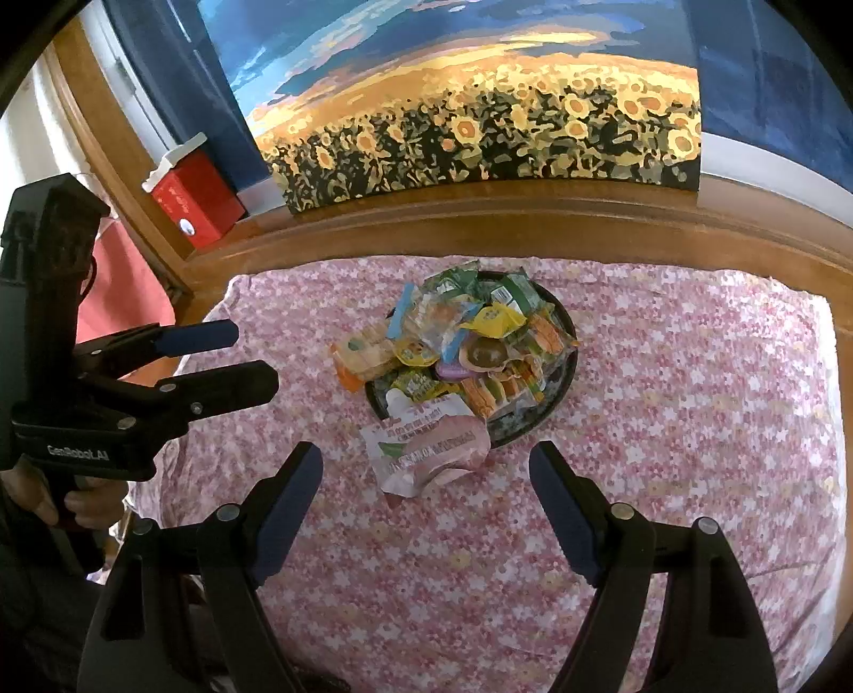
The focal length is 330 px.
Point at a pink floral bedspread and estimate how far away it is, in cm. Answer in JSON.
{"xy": [700, 403], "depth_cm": 17.7}
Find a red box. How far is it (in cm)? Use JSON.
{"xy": [191, 193], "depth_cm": 43.5}
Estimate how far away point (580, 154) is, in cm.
22.5
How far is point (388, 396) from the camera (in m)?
0.255
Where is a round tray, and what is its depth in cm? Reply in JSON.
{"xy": [513, 424], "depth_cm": 22.0}
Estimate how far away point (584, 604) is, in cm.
13.5
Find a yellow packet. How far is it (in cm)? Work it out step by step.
Pixel: (496, 321)
Edges: (483, 308), (503, 337)
Apparent size = √((503 − 483)² + (337 − 308)²) = 35 px
Physical size ≈ 2.6 cm
Depth = focal length × physical size / apparent size = 330 × 2.6 / 35 = 24.5 cm
